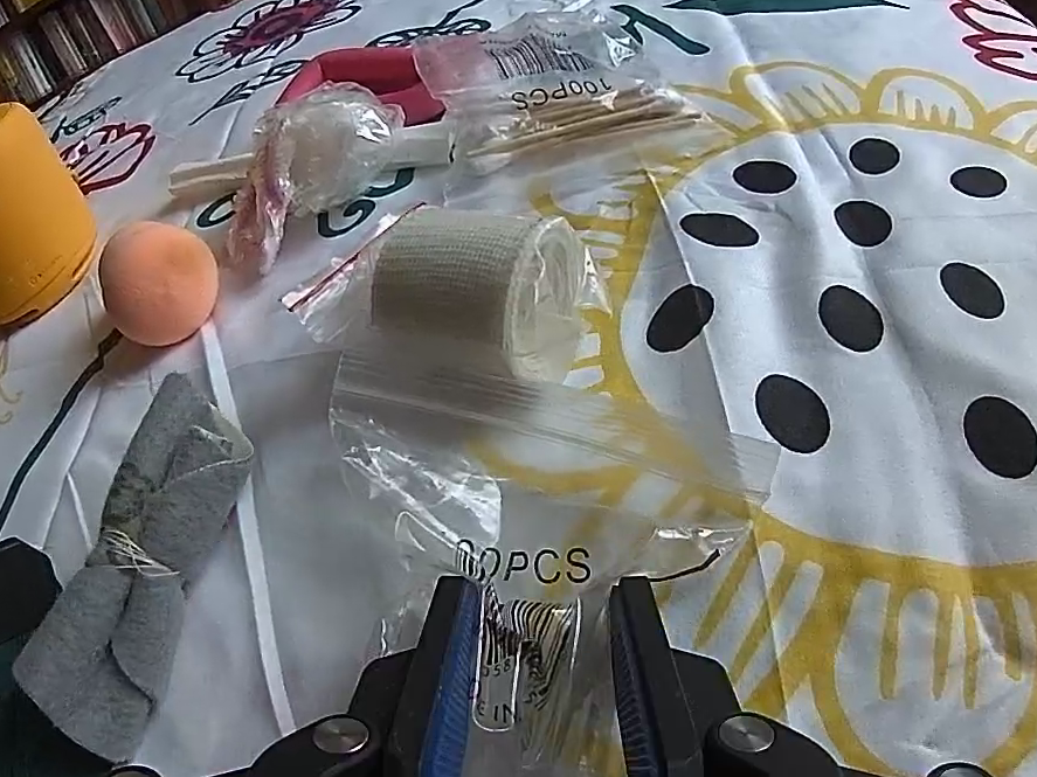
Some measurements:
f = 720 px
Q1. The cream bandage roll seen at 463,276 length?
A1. approx. 4.7 cm

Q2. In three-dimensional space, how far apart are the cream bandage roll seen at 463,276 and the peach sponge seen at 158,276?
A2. approx. 11.0 cm

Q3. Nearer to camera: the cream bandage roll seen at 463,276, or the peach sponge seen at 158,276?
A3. the cream bandage roll

